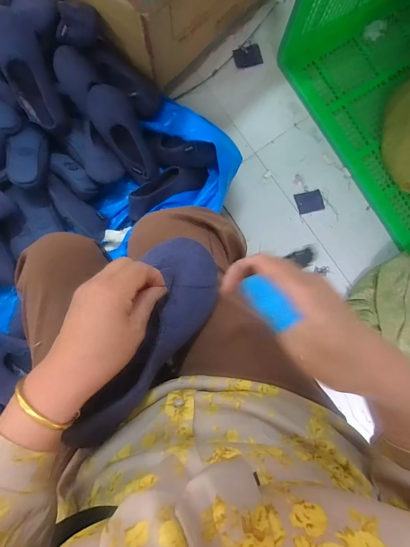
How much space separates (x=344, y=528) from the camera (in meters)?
0.17

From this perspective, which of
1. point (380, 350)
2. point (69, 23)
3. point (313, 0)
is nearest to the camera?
point (380, 350)

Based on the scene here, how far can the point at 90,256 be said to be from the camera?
39.1 cm

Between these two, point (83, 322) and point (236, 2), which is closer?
point (83, 322)

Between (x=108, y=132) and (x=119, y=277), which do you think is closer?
(x=119, y=277)

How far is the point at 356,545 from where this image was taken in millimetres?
166

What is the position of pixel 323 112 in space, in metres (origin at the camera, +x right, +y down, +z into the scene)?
(0.361, -0.487, 0.883)

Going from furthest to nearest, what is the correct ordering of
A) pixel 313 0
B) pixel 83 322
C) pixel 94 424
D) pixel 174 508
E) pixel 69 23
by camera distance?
pixel 313 0 → pixel 69 23 → pixel 94 424 → pixel 83 322 → pixel 174 508

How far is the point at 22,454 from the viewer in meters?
0.21

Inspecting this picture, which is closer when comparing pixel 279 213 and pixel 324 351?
pixel 324 351

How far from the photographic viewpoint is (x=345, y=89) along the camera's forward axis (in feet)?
2.87

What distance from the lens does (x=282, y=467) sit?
0.25 m

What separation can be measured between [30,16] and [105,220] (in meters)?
0.46

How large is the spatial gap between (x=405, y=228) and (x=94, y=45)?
98.3cm

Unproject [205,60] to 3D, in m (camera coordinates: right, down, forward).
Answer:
(0.001, -0.627, 0.856)

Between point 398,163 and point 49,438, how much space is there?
1000mm

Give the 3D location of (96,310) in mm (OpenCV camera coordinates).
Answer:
(-87, 30, 234)

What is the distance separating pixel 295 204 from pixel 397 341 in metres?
0.49

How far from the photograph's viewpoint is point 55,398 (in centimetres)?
22.0

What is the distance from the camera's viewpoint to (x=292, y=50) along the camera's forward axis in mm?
829

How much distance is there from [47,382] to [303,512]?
20.1 cm

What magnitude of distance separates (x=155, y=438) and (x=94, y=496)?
0.246ft

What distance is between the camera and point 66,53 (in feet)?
2.19
